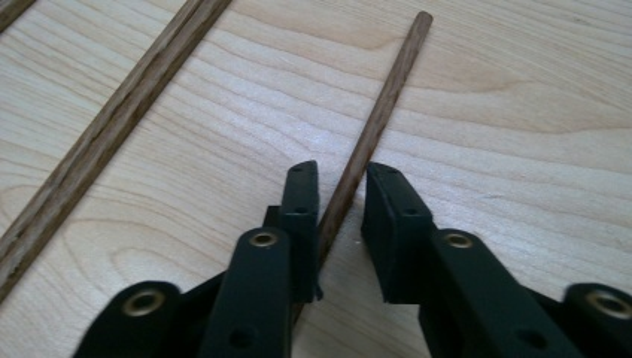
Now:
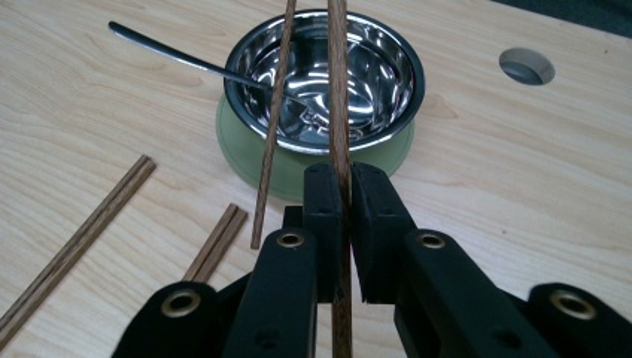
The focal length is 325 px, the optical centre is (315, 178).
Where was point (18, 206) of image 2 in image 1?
out of view
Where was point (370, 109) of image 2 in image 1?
out of view
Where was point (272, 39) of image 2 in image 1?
out of view
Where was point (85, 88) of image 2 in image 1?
out of view
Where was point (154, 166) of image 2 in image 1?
out of view
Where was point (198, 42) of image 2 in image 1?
out of view
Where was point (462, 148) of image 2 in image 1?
out of view
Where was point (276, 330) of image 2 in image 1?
on the gripper
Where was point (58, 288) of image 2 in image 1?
out of view
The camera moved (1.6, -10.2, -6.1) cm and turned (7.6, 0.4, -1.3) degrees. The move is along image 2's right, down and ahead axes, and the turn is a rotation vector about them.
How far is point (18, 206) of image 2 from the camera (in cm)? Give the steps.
Same point in image 1: out of view, so can't triangulate
Depth by eye ≈ 22.9 cm
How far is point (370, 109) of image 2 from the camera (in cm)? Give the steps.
Same point in image 1: out of view, so can't triangulate
Depth by eye ≈ 25.4 cm
